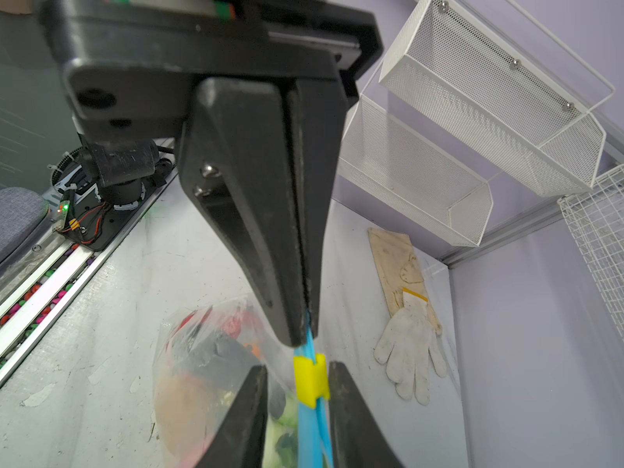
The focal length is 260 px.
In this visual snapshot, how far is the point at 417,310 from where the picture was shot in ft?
1.963

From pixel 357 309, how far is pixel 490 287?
352 mm

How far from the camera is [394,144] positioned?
0.556 m

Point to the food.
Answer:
(209,365)

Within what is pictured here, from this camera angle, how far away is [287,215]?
80mm

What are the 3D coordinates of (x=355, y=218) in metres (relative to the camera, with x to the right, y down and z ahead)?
(0.109, -0.038, 0.681)

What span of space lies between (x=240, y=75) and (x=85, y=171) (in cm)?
38.8

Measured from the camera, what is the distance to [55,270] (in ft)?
1.140

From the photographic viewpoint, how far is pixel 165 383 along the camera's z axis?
0.341 meters

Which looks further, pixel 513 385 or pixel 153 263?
pixel 513 385

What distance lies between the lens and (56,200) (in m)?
0.382

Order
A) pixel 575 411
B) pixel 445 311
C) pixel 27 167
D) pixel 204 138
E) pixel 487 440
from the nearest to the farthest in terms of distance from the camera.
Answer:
pixel 204 138
pixel 27 167
pixel 575 411
pixel 487 440
pixel 445 311

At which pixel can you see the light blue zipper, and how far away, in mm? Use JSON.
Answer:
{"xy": [307, 433], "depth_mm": 86}

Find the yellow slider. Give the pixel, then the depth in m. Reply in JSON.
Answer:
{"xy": [310, 378], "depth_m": 0.089}

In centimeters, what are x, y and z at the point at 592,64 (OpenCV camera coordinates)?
(41.8, -23.7, 41.5)

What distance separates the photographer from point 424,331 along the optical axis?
0.579m

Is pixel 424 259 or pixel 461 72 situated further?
pixel 424 259

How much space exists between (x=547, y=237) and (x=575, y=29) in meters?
0.376

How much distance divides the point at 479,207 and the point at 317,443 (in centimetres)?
59.0

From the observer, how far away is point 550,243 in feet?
1.949
